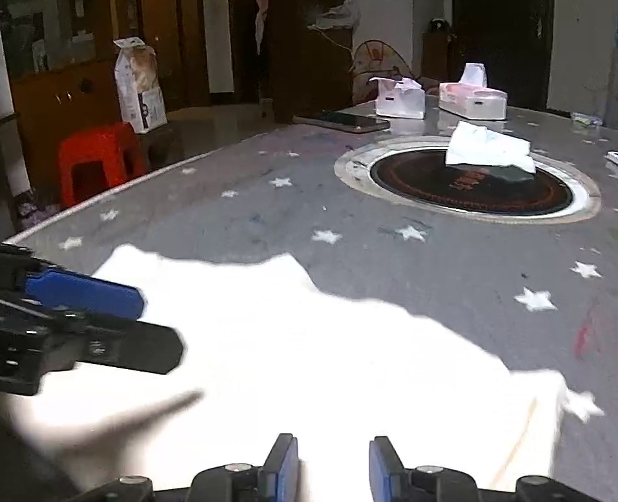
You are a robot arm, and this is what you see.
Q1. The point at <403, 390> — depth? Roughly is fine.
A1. That's 19 cm.

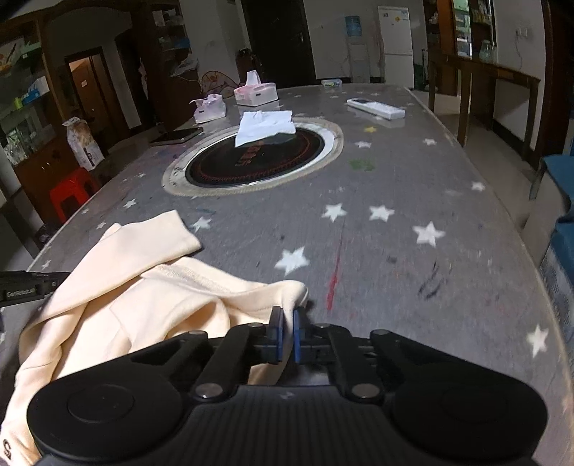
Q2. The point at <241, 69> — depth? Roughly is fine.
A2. That's 351 cm.

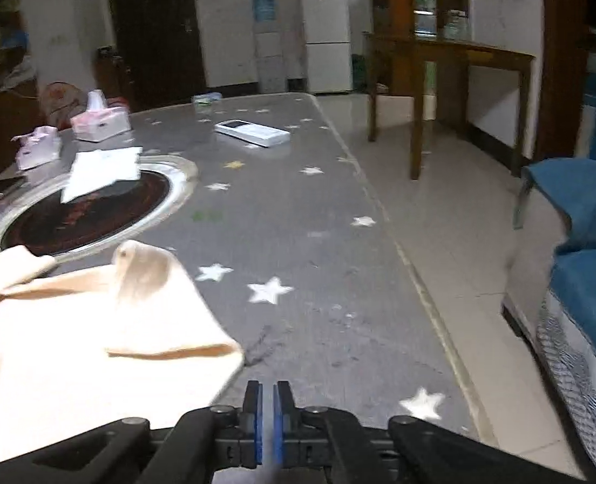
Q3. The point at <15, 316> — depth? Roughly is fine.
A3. That's 26 cm.

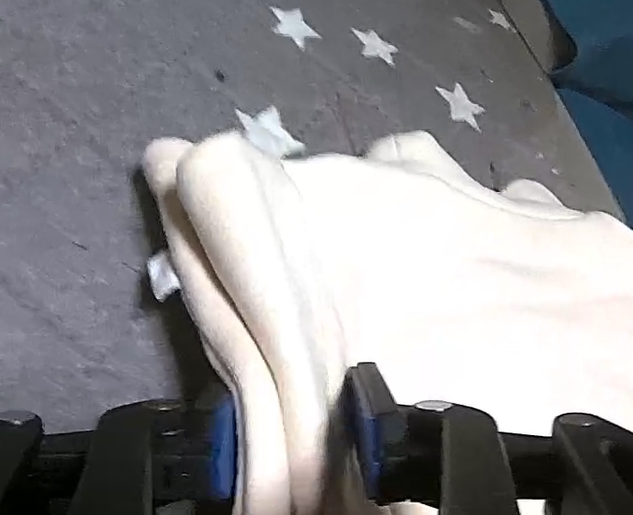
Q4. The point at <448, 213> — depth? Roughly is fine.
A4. That's 22 cm.

